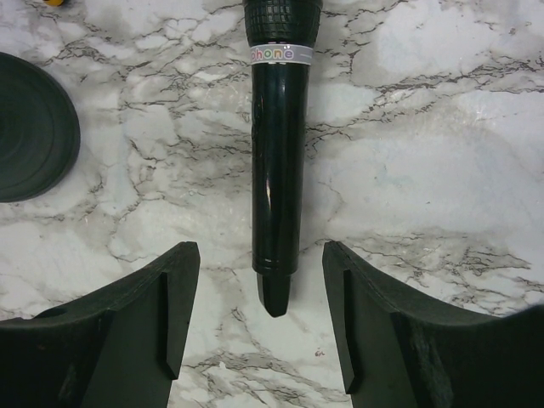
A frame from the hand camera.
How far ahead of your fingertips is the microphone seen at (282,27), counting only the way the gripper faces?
~10.4 cm
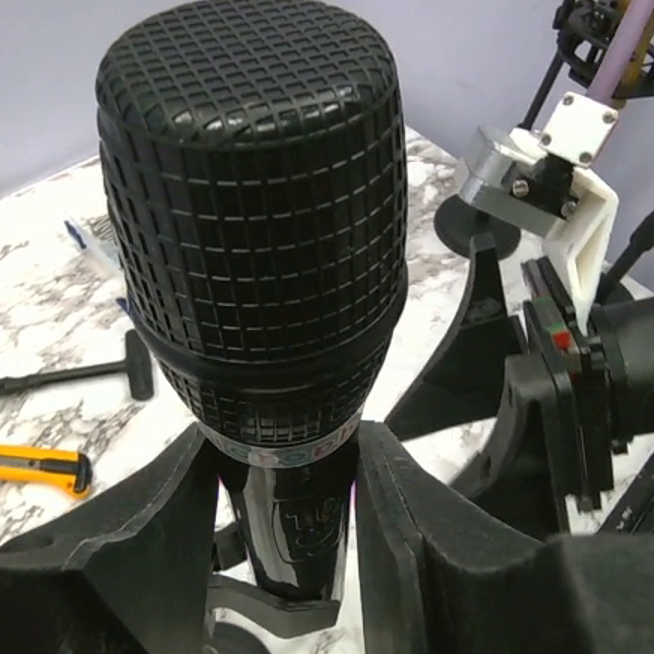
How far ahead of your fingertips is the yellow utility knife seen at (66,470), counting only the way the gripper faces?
~16.5 cm
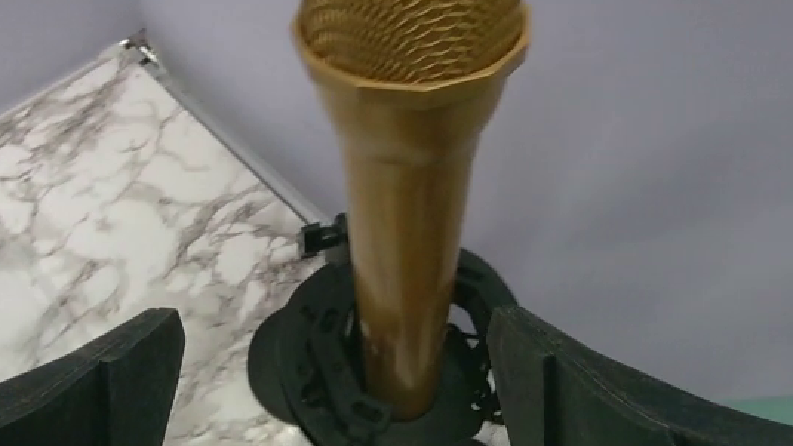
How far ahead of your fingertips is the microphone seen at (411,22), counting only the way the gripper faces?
~1.4 cm
